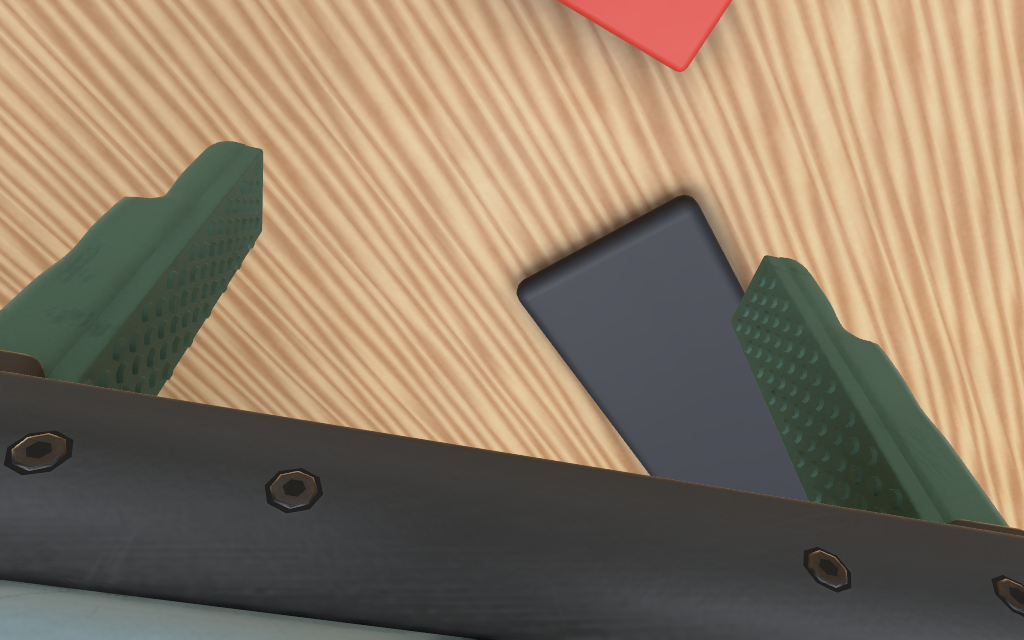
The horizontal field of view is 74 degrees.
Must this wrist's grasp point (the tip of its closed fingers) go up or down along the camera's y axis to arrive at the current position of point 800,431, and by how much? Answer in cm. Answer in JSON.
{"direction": "down", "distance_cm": 3.8}

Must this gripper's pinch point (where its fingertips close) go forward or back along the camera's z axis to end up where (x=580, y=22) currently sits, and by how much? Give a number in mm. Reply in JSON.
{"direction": "forward", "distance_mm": 240}

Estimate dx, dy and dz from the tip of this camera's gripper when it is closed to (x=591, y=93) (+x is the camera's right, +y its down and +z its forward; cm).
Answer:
(4.8, -12.2, 26.4)

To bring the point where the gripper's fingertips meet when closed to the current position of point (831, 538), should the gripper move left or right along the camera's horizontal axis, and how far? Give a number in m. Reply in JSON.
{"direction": "right", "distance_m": 0.031}

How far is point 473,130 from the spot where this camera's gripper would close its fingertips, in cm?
29.7

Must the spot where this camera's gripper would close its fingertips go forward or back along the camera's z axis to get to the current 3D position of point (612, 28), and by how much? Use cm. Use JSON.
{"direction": "forward", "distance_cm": 21.0}

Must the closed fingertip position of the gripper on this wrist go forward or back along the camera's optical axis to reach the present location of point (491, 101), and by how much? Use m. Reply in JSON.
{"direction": "forward", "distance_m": 0.267}

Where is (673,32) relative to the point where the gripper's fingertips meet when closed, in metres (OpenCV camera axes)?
(0.086, -0.137, 0.211)

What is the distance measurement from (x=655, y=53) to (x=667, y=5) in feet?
0.080

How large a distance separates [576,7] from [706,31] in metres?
0.071

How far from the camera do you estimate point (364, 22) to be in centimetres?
39.2

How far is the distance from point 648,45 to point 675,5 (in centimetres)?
2.3

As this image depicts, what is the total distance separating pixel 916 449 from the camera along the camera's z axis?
0.104 metres

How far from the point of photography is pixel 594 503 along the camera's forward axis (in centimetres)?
6.5

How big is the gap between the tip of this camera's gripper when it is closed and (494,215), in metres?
0.316

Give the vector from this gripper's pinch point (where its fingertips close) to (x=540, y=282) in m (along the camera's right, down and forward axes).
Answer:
(0.019, -0.009, 0.321)

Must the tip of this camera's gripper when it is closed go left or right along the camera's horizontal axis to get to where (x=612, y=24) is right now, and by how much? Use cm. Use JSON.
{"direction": "right", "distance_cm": 5.3}

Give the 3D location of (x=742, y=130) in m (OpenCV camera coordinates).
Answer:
(0.147, -0.120, 0.430)

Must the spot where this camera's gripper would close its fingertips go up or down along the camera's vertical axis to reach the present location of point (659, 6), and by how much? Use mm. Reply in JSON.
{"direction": "up", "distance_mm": 147}

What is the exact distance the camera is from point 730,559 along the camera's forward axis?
6.3 cm
